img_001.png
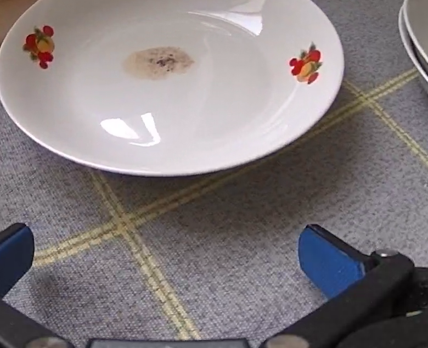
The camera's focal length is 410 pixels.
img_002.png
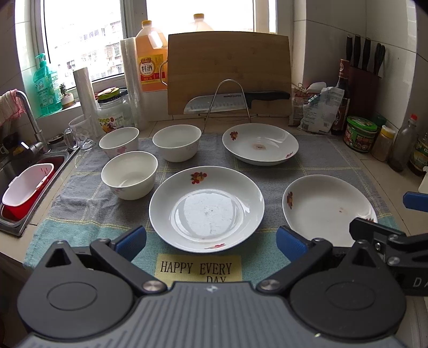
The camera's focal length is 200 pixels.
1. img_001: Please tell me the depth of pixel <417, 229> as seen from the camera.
About 0.180 m
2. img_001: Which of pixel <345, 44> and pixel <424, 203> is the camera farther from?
Pixel <345, 44>
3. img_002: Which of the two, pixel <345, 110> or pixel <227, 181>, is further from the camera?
Pixel <345, 110>
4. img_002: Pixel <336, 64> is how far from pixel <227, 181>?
About 0.561 m
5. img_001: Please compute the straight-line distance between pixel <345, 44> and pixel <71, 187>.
About 0.196 m
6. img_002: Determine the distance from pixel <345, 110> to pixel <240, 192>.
About 0.446 m
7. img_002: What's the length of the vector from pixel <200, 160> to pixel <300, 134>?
About 0.318 m
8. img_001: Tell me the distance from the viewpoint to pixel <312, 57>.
About 0.206 m
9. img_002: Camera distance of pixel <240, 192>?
About 0.346 m
